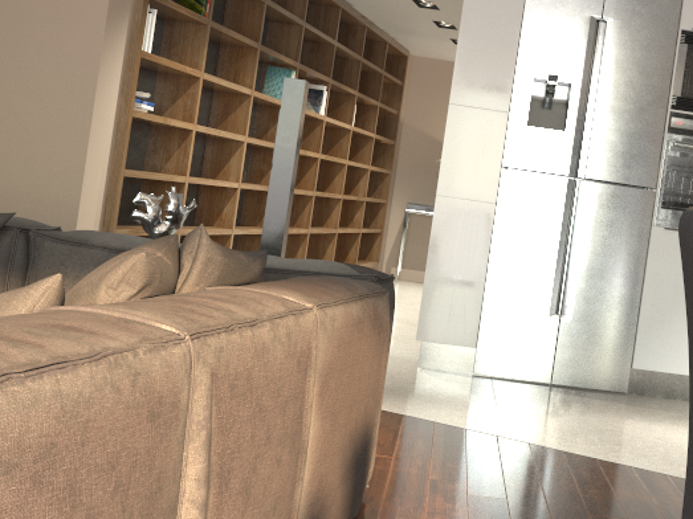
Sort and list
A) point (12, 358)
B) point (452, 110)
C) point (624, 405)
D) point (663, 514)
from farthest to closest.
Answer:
point (452, 110) → point (624, 405) → point (663, 514) → point (12, 358)

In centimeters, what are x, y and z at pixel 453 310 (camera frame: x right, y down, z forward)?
(59, 28, 644)

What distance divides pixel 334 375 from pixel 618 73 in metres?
4.03

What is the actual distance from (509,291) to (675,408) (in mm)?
1105

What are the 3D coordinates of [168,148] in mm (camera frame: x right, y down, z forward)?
(-1046, -672, 7349)

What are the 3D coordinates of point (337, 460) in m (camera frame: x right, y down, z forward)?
(-0.02, 0.48, 2.88)

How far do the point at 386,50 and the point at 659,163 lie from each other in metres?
5.76

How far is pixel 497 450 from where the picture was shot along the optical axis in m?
4.53

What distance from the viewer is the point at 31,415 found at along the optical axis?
59.5 inches

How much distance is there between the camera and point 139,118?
6616mm

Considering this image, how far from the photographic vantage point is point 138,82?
281 inches

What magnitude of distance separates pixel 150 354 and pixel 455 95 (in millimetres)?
4741

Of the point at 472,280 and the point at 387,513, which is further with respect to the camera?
the point at 472,280

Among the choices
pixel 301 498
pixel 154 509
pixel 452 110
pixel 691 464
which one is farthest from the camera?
pixel 452 110

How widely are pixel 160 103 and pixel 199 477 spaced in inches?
219

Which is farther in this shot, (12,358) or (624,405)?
(624,405)

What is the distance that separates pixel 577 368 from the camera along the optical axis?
6390 mm

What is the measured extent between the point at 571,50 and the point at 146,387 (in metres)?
4.93

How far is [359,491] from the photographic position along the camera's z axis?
10.7 feet

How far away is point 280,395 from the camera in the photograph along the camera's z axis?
2398 mm

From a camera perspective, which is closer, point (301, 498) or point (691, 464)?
point (691, 464)

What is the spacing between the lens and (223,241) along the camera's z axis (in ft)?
27.1

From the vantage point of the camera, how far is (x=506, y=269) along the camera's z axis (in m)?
6.41
